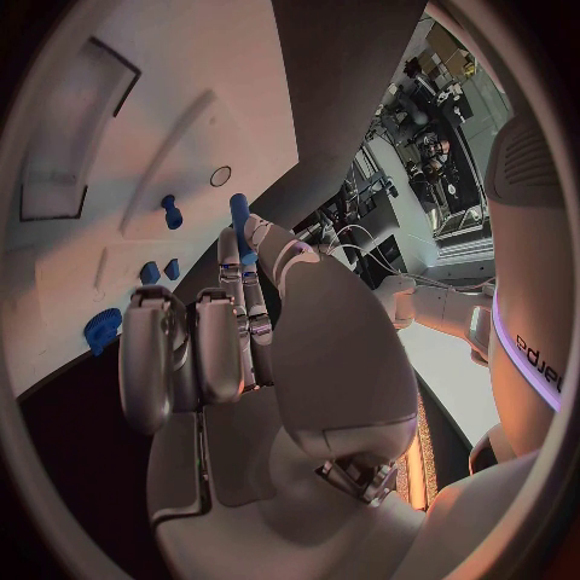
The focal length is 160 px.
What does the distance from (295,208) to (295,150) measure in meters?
0.24

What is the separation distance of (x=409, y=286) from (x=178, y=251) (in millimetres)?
495

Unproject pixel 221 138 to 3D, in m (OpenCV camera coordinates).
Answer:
(-0.049, -0.092, 0.098)

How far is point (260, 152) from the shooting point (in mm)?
147

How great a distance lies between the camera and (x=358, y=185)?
120.5 centimetres

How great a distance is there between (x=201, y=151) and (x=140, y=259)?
113mm

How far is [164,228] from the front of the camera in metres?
0.13

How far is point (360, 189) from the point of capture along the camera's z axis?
3.970 feet

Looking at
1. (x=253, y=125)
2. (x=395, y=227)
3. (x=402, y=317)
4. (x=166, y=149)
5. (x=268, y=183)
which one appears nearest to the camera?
(x=166, y=149)

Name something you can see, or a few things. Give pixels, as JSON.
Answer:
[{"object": "short blue peg", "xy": [241, 215]}, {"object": "board", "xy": [146, 133]}]

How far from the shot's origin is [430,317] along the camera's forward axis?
1.057ft

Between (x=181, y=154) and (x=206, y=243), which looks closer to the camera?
(x=181, y=154)

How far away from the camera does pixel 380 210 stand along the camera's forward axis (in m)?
1.23

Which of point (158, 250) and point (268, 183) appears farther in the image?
point (268, 183)

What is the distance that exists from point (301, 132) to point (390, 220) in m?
1.42

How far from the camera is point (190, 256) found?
22.9 centimetres

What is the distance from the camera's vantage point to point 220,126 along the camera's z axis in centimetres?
8.9

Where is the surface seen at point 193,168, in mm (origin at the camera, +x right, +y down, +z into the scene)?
(-70, -74, 101)
